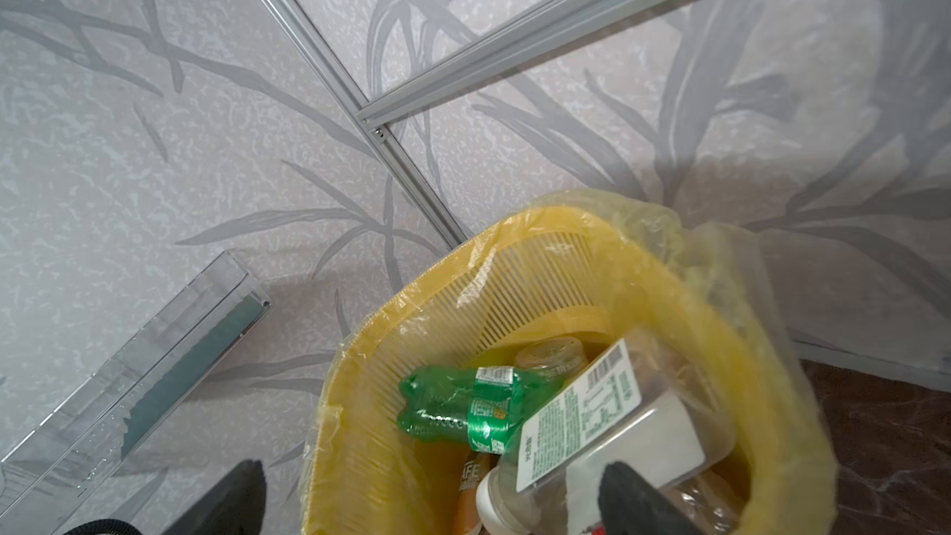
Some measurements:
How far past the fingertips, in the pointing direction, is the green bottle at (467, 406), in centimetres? 15.4 centimetres.
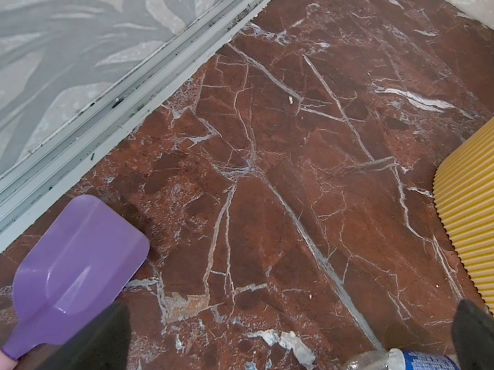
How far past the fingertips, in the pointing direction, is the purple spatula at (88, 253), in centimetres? 11.7 centimetres.
